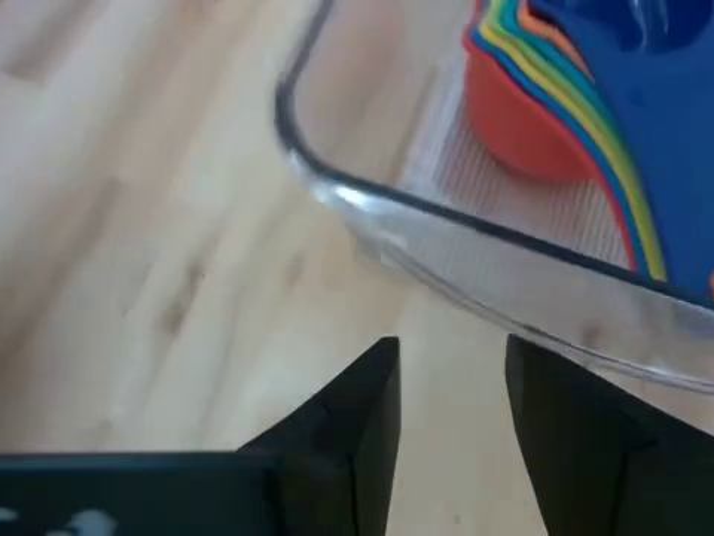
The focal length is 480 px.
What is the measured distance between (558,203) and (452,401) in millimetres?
90

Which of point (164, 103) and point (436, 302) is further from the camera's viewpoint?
point (164, 103)

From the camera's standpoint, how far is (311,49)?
0.699ft

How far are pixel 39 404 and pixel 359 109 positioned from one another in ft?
0.535

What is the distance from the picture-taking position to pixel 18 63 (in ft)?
0.708

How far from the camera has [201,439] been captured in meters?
0.176

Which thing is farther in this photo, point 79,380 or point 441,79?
point 441,79

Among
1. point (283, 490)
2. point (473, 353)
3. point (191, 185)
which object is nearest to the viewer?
point (283, 490)

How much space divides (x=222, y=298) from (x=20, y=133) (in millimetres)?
108

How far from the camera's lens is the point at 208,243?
19.4 cm

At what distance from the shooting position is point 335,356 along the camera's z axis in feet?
0.593

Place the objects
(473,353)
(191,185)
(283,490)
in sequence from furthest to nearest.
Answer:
(191,185), (473,353), (283,490)

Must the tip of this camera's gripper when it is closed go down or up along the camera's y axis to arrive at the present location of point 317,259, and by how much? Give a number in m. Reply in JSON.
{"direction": "up", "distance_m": 0.023}

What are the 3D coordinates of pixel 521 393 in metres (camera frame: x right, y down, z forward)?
(0.032, 0.025, 0.091)

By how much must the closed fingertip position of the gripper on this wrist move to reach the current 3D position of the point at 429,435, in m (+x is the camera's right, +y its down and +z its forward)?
(0.004, 0.041, 0.065)

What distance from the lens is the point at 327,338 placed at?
0.183m

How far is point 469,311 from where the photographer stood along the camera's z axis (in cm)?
18.3

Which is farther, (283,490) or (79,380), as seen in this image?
(79,380)

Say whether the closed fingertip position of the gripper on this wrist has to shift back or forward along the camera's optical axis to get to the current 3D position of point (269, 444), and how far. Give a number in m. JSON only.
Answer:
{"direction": "back", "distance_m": 0.047}

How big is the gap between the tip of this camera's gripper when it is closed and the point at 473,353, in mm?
75

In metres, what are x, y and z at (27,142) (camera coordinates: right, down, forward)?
(-0.131, -0.050, 0.207)

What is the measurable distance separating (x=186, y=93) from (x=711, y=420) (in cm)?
24.8

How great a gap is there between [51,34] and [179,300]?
0.131 meters

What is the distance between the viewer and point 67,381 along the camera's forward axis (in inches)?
7.22

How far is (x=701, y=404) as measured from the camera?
0.171 meters

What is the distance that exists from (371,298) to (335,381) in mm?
105

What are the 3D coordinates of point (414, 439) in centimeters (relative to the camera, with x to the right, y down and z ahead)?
(2.1, 6.2, 17.2)
